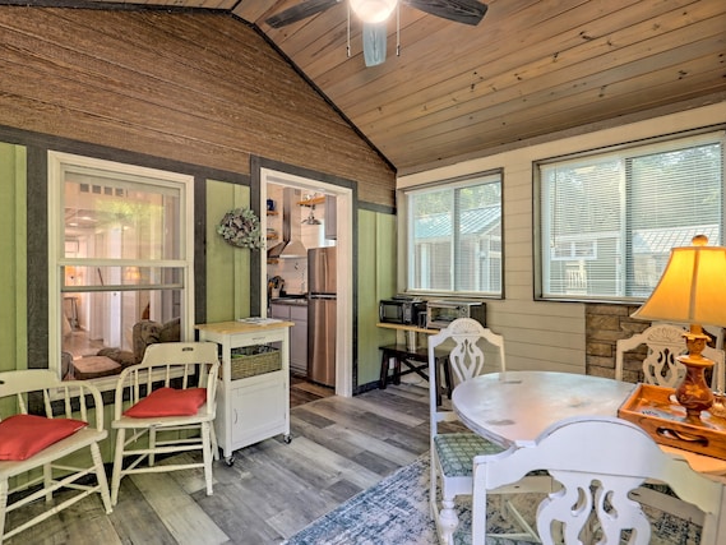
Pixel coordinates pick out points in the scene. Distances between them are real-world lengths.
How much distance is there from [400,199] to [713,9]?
303 cm

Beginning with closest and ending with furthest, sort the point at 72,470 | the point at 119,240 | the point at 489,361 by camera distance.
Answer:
the point at 72,470 < the point at 119,240 < the point at 489,361

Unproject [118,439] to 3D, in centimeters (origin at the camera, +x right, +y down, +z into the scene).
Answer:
(-147, 100, 235)

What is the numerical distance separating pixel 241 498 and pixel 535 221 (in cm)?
320

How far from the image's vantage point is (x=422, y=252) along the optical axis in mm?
4646

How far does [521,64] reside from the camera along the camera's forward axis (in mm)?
2983

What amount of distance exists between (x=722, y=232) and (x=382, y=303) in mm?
2962

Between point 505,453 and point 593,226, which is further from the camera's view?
point 593,226

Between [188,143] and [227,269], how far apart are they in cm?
101

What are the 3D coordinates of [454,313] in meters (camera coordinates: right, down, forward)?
(0.92, 0.41, 3.86)

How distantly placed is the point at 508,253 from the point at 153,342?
125 inches

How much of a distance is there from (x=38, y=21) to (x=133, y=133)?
28.8 inches

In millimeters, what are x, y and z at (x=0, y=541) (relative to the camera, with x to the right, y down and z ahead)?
(-1602, 1190, 1735)

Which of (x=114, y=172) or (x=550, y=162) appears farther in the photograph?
(x=550, y=162)

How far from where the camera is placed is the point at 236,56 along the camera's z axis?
329 cm

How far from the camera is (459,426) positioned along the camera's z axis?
333cm

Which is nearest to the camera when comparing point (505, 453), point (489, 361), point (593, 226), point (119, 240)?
point (505, 453)

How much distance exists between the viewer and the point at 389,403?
3938 mm

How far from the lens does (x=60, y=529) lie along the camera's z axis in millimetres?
2022

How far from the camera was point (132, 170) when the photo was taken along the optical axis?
2.69 meters

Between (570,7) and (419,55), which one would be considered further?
(419,55)

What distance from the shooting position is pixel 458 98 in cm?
348

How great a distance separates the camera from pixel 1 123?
2.20 metres
